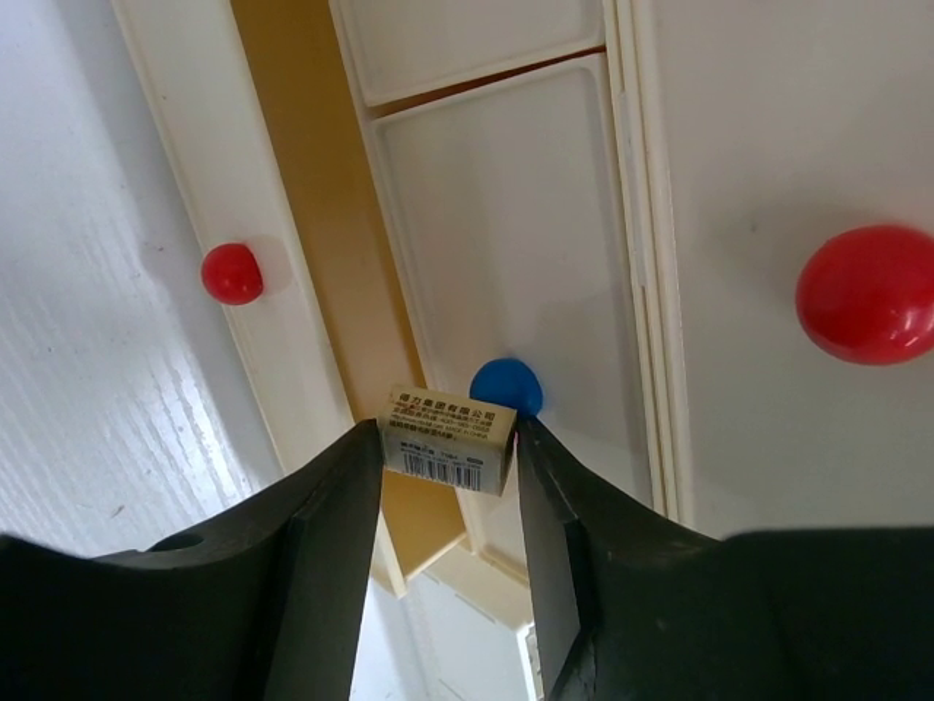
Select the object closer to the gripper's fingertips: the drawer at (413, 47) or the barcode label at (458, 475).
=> The barcode label
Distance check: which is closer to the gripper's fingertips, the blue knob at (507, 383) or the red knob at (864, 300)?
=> The blue knob
